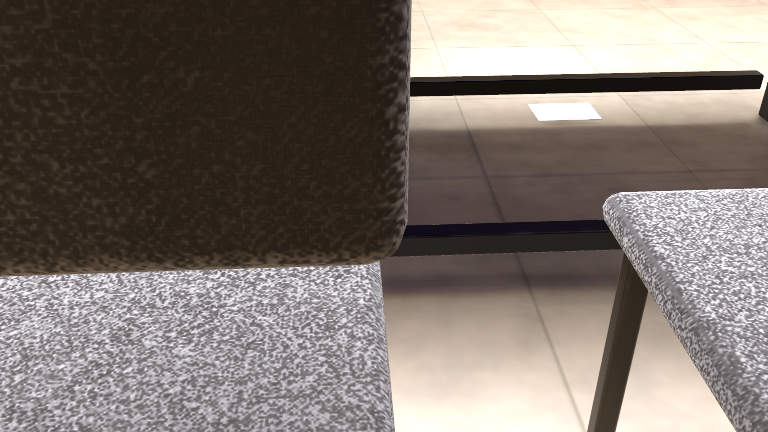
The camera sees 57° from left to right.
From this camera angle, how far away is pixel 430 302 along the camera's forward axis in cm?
154.1

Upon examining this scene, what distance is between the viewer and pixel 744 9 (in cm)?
361.5

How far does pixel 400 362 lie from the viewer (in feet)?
4.525

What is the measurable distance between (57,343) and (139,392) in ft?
0.382

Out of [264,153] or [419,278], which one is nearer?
[264,153]

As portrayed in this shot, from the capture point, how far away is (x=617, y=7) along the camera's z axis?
3651 mm

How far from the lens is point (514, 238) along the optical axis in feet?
4.815

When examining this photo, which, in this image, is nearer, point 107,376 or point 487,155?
point 107,376

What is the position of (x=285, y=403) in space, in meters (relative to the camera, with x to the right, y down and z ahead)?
(-0.084, 0.161, 0.610)

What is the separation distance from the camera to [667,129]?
7.645 feet

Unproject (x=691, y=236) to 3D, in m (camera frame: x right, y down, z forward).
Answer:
(0.363, 0.024, 0.838)

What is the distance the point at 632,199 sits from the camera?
3.001 ft

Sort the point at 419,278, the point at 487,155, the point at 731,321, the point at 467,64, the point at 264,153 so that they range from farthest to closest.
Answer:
the point at 467,64, the point at 487,155, the point at 419,278, the point at 731,321, the point at 264,153

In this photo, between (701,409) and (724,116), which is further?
(724,116)

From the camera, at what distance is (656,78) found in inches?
89.26

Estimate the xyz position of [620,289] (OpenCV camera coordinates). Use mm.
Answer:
(323, 100, 971)

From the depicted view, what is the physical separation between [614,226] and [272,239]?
62.2cm

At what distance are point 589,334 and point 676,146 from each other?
40.25 inches

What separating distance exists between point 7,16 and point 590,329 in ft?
4.359

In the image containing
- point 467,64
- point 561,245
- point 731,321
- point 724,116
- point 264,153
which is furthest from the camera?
point 467,64

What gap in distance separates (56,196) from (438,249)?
3.746 feet

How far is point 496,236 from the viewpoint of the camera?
146.3cm

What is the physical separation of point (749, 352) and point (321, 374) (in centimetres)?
39.9
